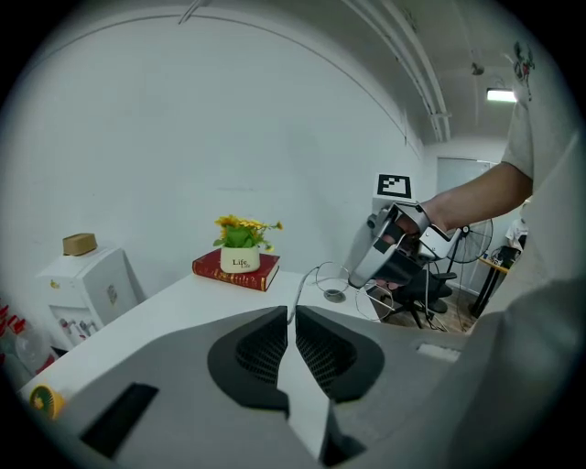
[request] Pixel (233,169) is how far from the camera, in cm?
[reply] 56 cm
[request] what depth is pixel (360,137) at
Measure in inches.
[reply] 36 in
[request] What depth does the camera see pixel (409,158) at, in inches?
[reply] 62 in
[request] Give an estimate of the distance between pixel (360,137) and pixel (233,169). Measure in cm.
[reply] 102 cm
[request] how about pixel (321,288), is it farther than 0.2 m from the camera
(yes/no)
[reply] yes
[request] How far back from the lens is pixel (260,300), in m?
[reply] 0.35 m
